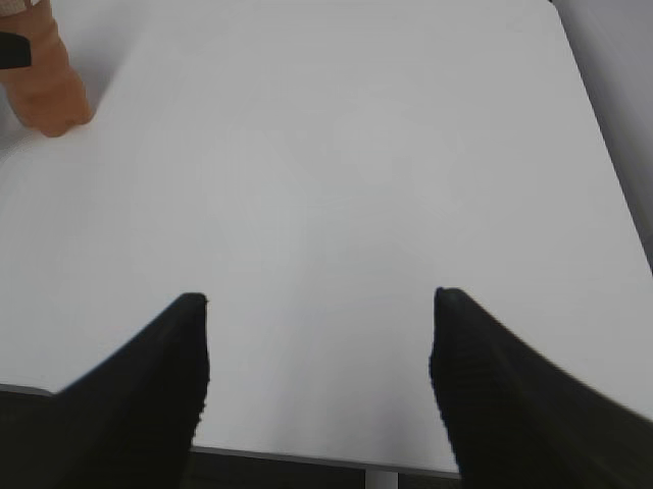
[request] What forward distance along the approach axis separates the fingertips from the bottle? Roughly is fine.
[reply] ~0.33 meters.
[request] The gripper needs to line up with the bottle; what side-to-side move does that take? Roughly is fine.
[reply] 0.22 meters to the left.
